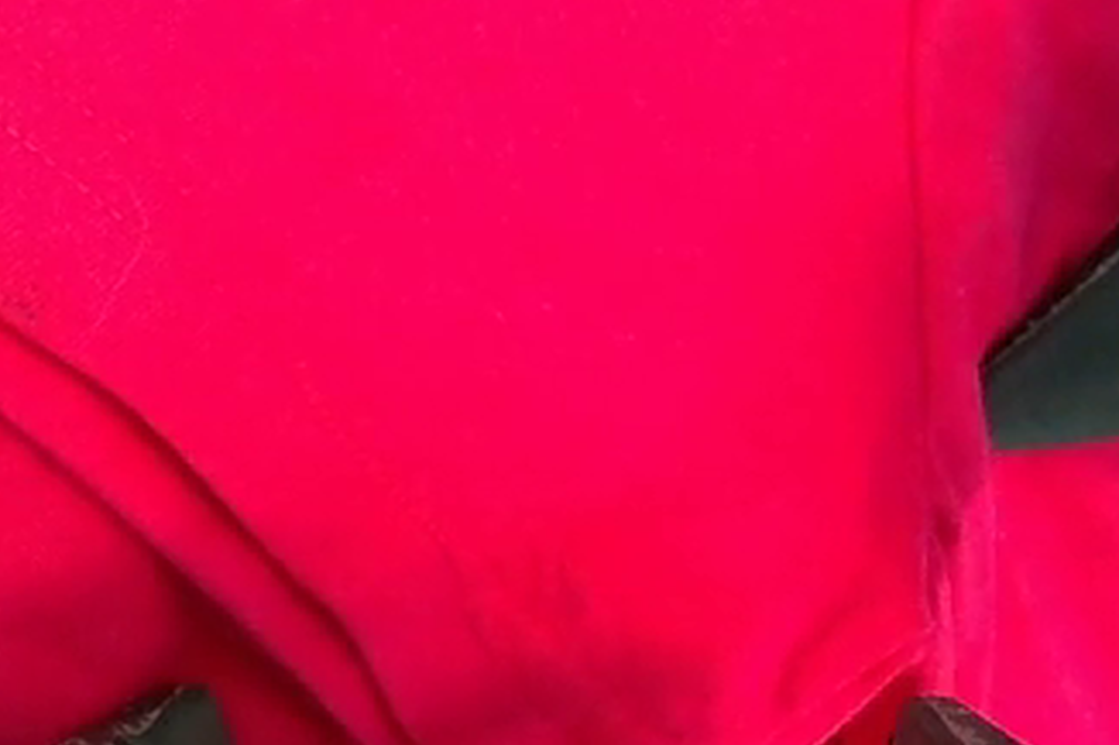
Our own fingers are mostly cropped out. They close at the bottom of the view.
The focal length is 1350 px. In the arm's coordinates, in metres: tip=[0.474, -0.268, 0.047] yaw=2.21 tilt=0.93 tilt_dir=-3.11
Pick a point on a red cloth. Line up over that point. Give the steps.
Red cloth: at (382, 235)
Spot straight below the gripper: (481, 699)
Gap right in the image ~ -0.011 m
Gap up in the image ~ 0.053 m
Image right, in the arm's axes = (cos(yaw), sin(yaw)) = (cos(2.21), sin(2.21)) = (-0.597, 0.803)
Image up, in the arm's axes = (-sin(yaw), cos(yaw)) = (-0.803, -0.597)
Move = gap right * image right + gap up * image up = -0.011 * (-0.597, 0.803) + 0.053 * (-0.803, -0.597) = (-0.036, -0.040) m
Target = tip + move = (0.474, -0.268) + (-0.036, -0.040) = (0.438, -0.308) m
Distance to move = sqrt((-0.036)**2 + (-0.040)**2) = 0.054 m
Lined up before the move (within 0.02 m)? 0.054 >= 0.02, so no
